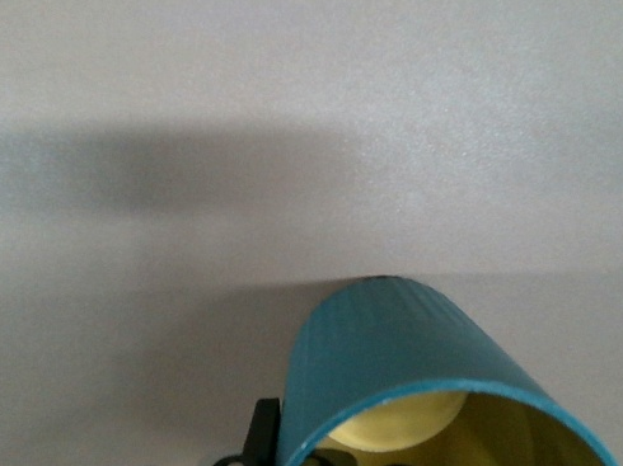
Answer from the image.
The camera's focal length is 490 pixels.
Operator: The spot at pixel [79, 26] and the cup at [417, 371]: which is further from the camera?
Options: the cup at [417, 371] | the spot at pixel [79, 26]
Robot: the spot at pixel [79, 26]
Operator: The spot at pixel [505, 319] and the spot at pixel [384, 334]: which is further from the camera?
Options: the spot at pixel [384, 334] | the spot at pixel [505, 319]
Robot: the spot at pixel [505, 319]
Operator: what depth is the spot at pixel [328, 161] at
Options: 18 cm | 9 cm
Robot: 18 cm
Operator: Please give distance of the cup at [417, 371] from the spot at pixel [141, 301].
Options: 21 cm | 12 cm | 7 cm
Robot: 12 cm
Operator: How distant is the spot at pixel [384, 334] from the spot at pixel [79, 26]?
Options: 23 cm | 36 cm | 15 cm
Robot: 15 cm
Operator: How far away from the viewer does the spot at pixel [4, 423] sit?
Options: 20 cm | 41 cm | 88 cm | 9 cm
Robot: 20 cm
